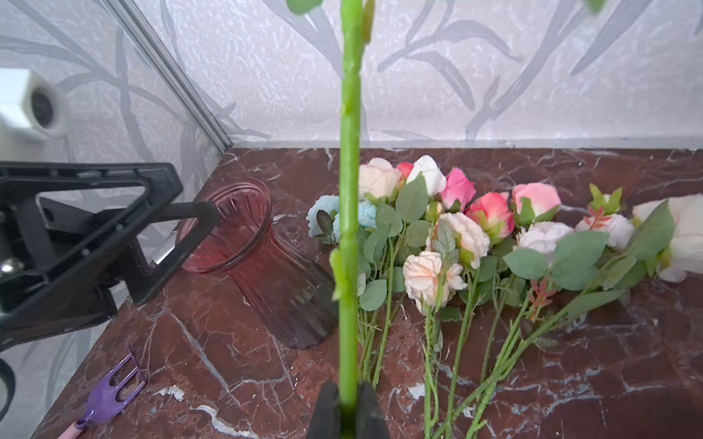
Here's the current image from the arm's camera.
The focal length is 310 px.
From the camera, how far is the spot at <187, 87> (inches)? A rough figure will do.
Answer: 27 in.
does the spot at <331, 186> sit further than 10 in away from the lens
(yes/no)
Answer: Yes.
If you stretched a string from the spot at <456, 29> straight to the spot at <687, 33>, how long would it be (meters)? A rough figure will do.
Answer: 0.26 m.
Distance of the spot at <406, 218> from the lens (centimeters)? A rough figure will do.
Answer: 43 cm.
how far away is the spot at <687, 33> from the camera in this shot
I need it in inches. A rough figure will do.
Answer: 15 in.
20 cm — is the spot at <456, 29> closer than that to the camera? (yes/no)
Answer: No.
